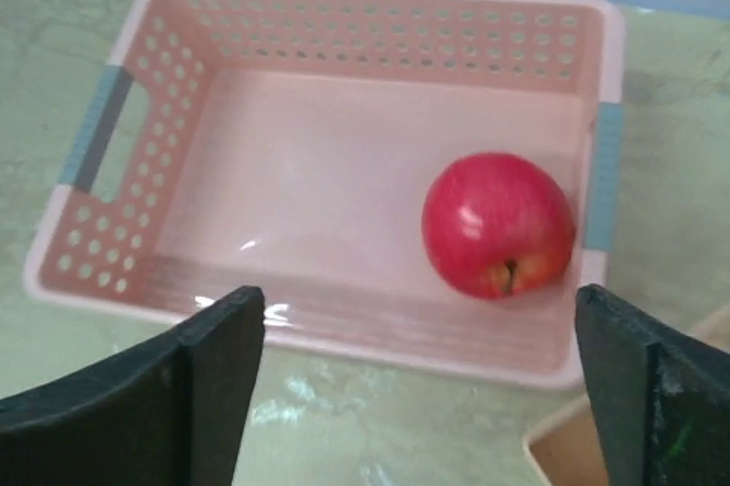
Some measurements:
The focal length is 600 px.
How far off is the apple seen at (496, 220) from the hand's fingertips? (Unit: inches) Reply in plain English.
It's 5.8 inches.
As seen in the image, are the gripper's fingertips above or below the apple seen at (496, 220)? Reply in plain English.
In the image, the gripper's fingertips are below the apple seen at (496, 220).
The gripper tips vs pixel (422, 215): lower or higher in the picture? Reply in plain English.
In the picture, the gripper tips appear lower than pixel (422, 215).
